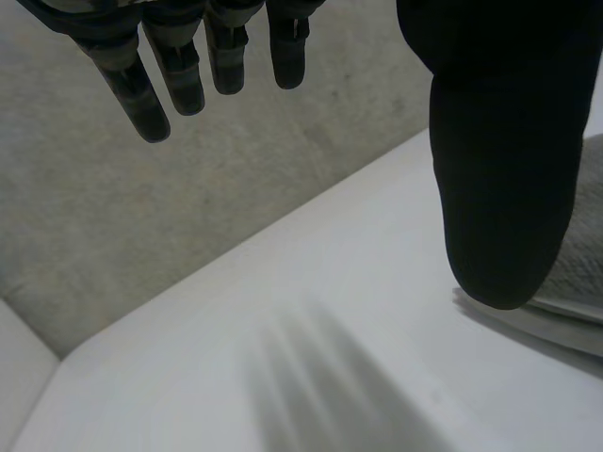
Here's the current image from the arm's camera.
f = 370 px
Prompt: If I'm looking through this camera, how far away is the spot at pixel <432, 191>? In inches, please. No need to be exact. Answer in JSON.
Response: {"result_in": 19}

Prompt: Is the separation between the spot at pixel <327, 250> and the camera under 14 inches? Answer in JSON.
Response: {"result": false}

Prompt: Report the depth value at the spot at pixel <138, 226>. In inches, please. No need to be exact. Answer in JSON.
Response: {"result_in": 25}

Prompt: Distance from the spot at pixel <327, 250> to the spot at pixel <379, 196>? In inches, please. No need to be exact. Answer in JSON.
Response: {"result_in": 5}

